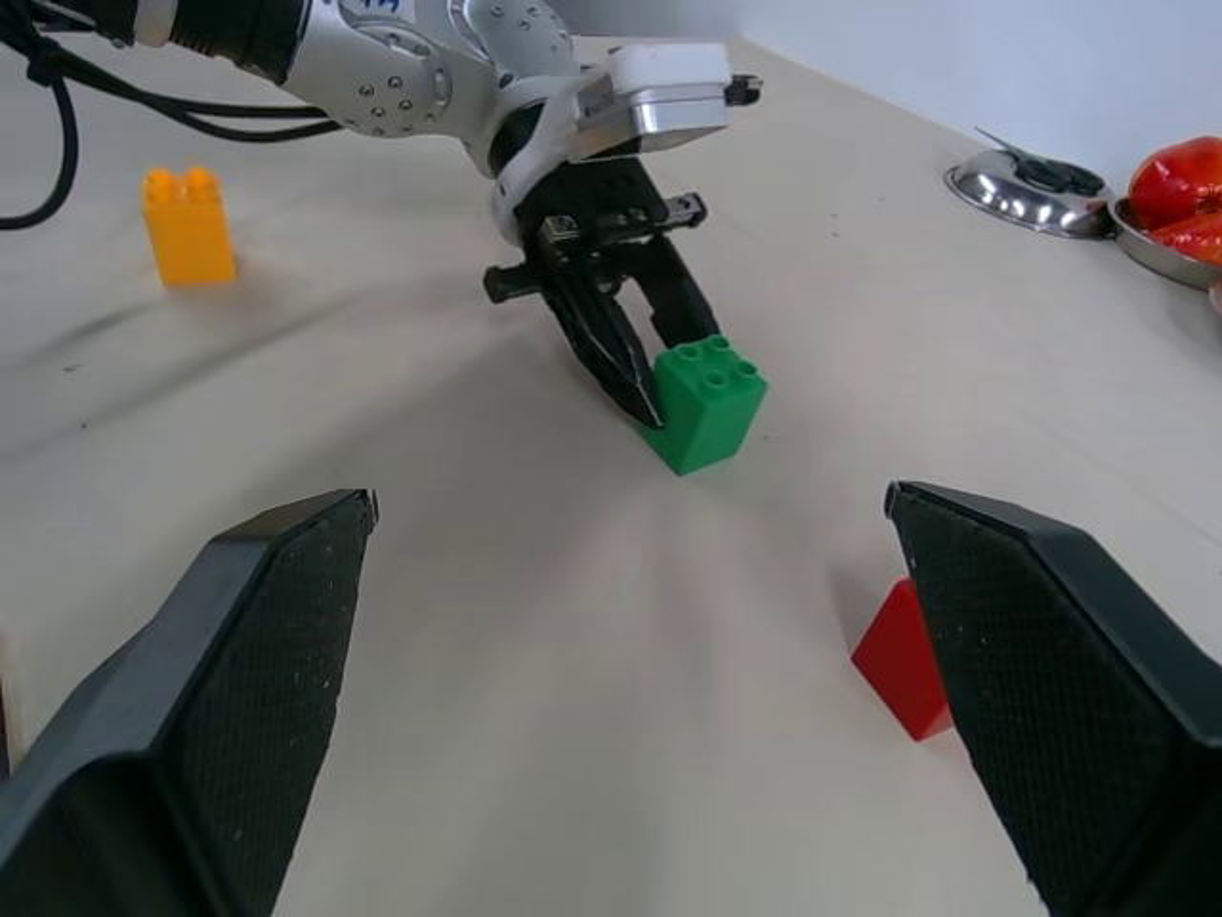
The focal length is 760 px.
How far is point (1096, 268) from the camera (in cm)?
50.8
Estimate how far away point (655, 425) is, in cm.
28.2
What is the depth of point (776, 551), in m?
0.265
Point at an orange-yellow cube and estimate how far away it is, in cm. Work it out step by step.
Pixel: (189, 224)
Opposite edges: (176, 174), (199, 284)
Apparent size = √((199 - 176)² + (284 - 174)²) = 112 px
Real size ≈ 4.6 cm
Depth = focal length × real size / apparent size = 760 × 4.6 / 112 = 31.2 cm
